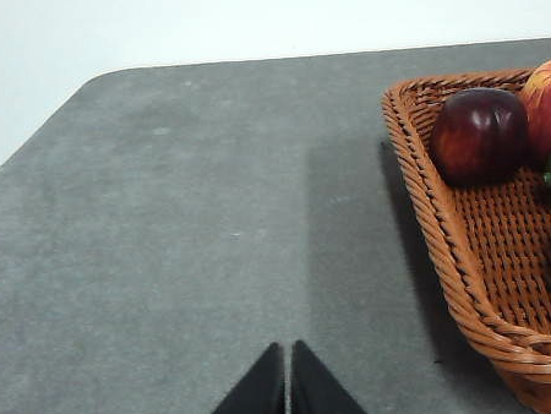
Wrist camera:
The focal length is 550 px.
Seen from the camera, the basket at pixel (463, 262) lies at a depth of 23.3 centimetres.
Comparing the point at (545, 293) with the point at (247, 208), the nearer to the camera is the point at (545, 293).
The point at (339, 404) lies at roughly 9.1 centimetres from the camera.
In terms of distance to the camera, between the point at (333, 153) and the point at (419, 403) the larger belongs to the point at (333, 153).
